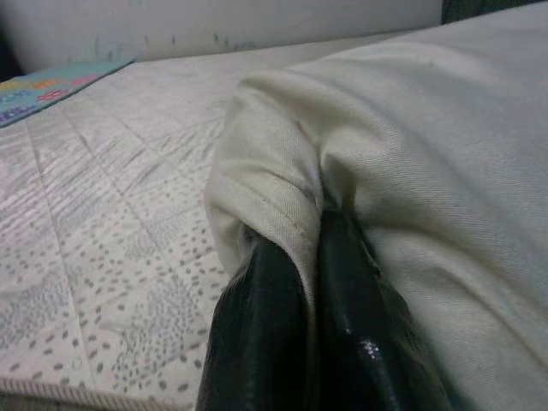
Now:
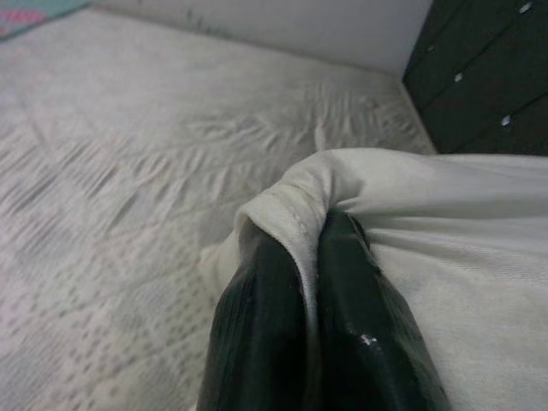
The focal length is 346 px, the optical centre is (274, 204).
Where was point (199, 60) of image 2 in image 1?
[226, 67]
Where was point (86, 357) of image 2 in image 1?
[98, 283]
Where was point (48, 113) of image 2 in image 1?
[93, 128]
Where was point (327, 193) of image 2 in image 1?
moved
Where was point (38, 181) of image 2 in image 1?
[77, 169]
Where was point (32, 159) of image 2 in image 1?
[75, 157]
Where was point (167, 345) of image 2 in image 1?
[180, 265]
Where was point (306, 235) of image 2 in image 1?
moved
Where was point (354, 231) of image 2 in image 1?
on the gripper
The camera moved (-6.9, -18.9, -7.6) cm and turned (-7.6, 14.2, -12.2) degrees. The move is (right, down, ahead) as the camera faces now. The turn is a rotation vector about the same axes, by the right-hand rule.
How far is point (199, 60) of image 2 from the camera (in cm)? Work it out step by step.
Same point in image 1: (226, 67)
Lens distortion: small
Corrected for the turn = (226, 67) rotated by (7.6, -14.2, 12.2) degrees = (168, -18)
Disparity in y = -18 − 60 = -78 px
Pixels from centre = -18 − 204 = -222 px
Depth = (focal length × move down − pixels from centre × move ahead) ÷ disparity = (346 × (-18.9) − (-222) × (-7.6)) ÷ (-78) = (-6539.4 − 1687.2) ÷ (-78) = -8226.6 ÷ (-78) = 105.5 cm
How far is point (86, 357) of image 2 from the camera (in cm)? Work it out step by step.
Same point in image 1: (98, 283)
Lens distortion: small
Corrected for the turn = (98, 283) rotated by (7.6, -14.2, 12.2) degrees = (-35, 191)
Disparity in y = 191 − 357 = -166 px
Pixels from centre = 191 − 204 = -13 px
Depth = (focal length × move down − pixels from centre × move ahead) ÷ disparity = (346 × (-18.9) − (-13) × (-7.6)) ÷ (-166) = (-6539.4 − 98.8) ÷ (-166) = -6638.2 ÷ (-166) = 40.0 cm
